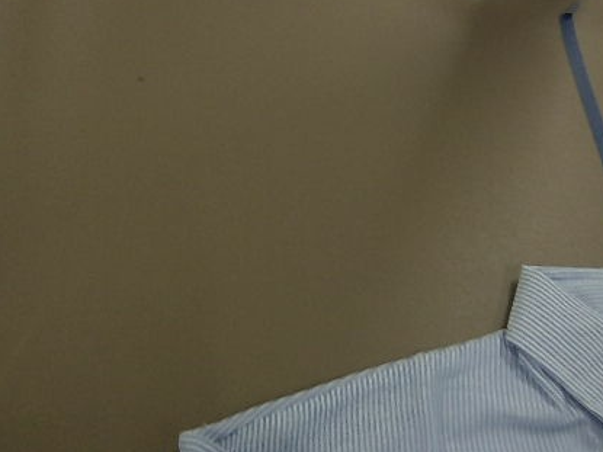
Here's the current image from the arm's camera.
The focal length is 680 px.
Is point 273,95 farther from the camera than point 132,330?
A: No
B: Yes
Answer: B
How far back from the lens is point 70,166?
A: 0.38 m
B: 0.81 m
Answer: A
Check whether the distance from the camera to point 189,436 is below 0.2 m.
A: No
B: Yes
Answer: A
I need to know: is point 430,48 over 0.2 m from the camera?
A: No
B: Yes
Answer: B
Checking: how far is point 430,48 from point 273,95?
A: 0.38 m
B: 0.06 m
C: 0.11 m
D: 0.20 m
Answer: C
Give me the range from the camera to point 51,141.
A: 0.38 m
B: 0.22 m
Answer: A
